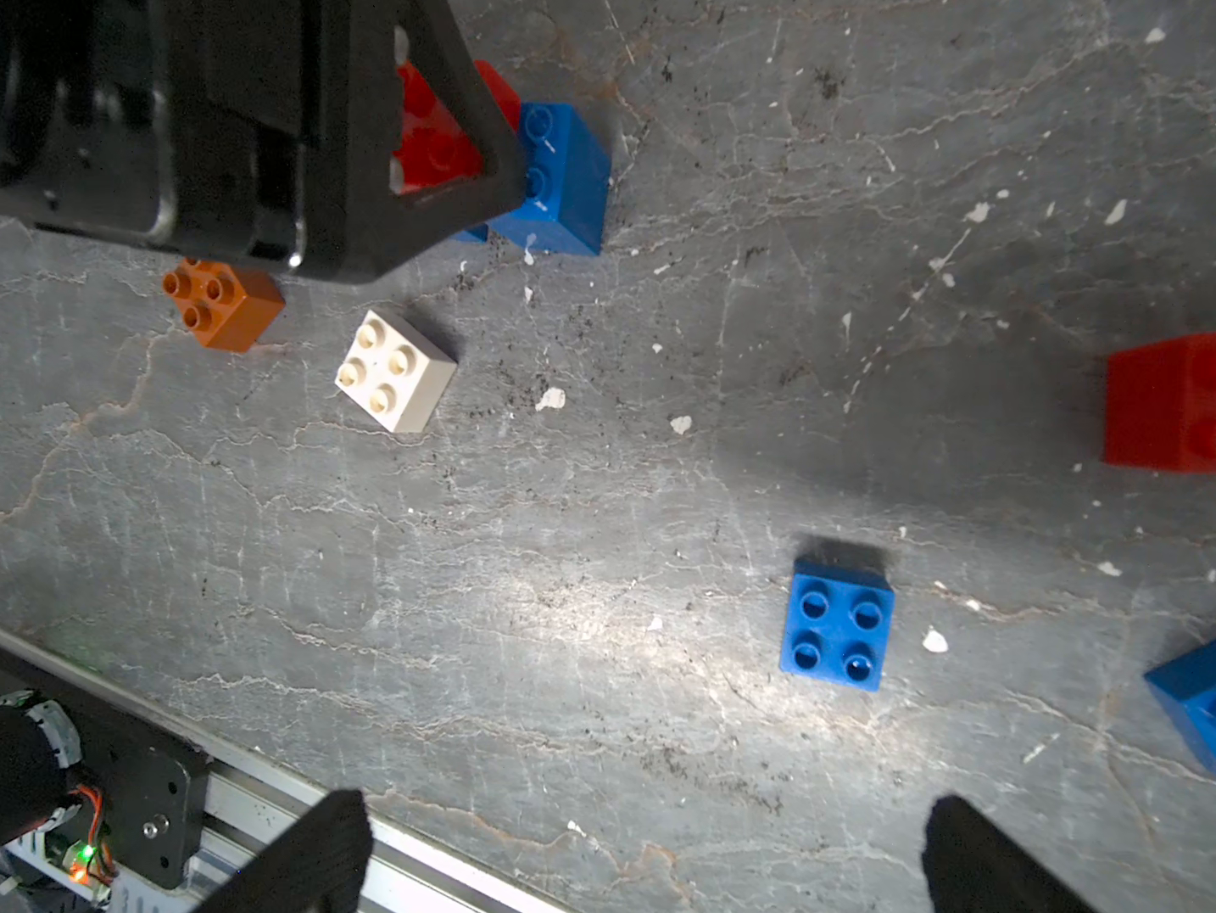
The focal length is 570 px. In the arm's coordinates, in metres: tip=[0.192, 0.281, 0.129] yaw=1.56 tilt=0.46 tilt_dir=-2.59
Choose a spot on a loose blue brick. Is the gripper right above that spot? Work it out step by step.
Loose blue brick: at (837, 626)
Spot straight below the gripper: (742, 617)
Gap right in the image ≈ 0.033 m
Gap up in the image ≈ 0.004 m
Image right, in the arm's axes = (cos(yaw), sin(yaw)) = (cos(1.56), sin(1.56)) = (0.011, 1.000)
Image up, in the arm's axes = (-sin(yaw), cos(yaw)) = (-1.000, 0.011)
Move = gap right × image right + gap up × image up = 0.033 × (0.011, 1.000) + 0.004 × (-1.000, 0.011) = (-0.004, 0.033) m
Goal = tip + move = (0.192, 0.281) + (-0.004, 0.033) = (0.188, 0.314) m
Length of the move = √((-0.004)² + 0.033²) = 0.033 m
Lined up (within 0.02 m)? 0.033 ≥ 0.02, so no
